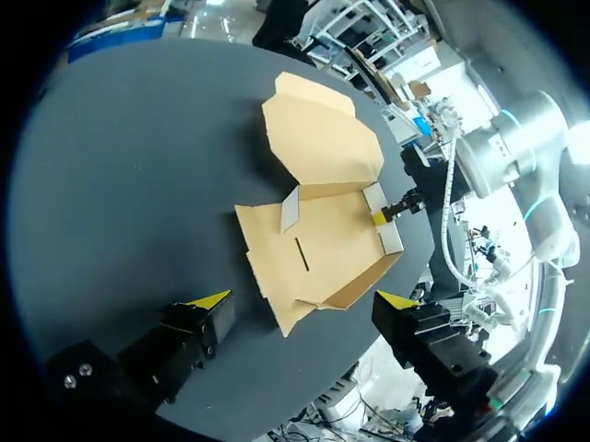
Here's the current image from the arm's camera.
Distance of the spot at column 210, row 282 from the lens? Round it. Approximately 7 in
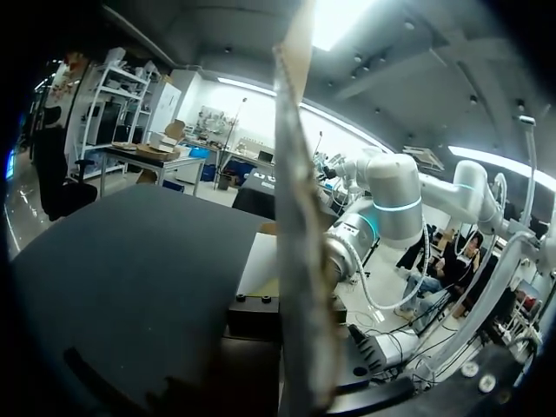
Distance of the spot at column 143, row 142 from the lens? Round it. Approximately 97 in
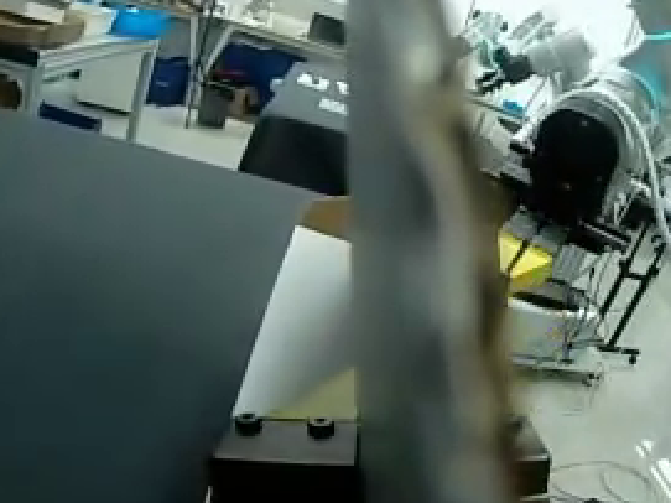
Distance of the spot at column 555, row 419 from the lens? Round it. Approximately 63 in
